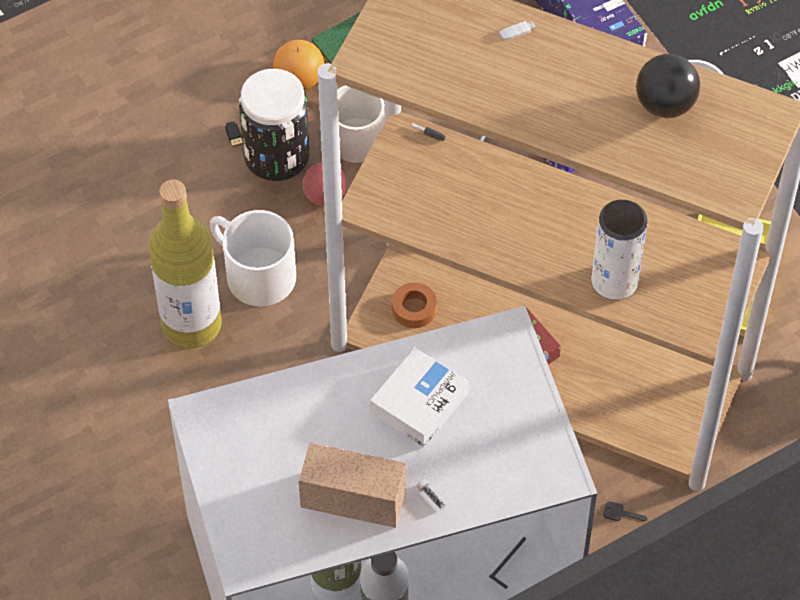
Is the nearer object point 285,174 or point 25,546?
point 25,546

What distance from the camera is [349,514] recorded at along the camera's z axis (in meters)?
2.709

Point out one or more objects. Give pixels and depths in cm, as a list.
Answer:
- jar (274, 125): 318.5 cm
- box (352, 485): 266.6 cm

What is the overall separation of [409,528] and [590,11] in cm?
92.5

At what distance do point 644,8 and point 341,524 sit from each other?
1944 mm

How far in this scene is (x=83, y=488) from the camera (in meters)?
3.062

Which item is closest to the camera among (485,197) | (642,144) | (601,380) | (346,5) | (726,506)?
(726,506)

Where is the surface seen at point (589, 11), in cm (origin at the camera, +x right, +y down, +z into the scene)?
(25.1, -38.2, 334.6)

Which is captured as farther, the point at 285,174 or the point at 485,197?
the point at 285,174

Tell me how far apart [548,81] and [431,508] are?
47.5 cm

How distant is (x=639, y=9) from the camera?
443.6cm

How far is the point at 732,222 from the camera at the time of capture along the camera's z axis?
2.578 meters

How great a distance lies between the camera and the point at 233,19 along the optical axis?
342.8 cm

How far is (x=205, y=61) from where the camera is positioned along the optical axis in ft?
11.126

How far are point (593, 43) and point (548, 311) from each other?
56.5 centimetres

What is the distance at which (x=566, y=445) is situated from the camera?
276.3 cm

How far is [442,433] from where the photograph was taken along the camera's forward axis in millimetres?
2771

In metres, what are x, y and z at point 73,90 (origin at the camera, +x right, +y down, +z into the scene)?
(-0.435, -0.279, 3.367)
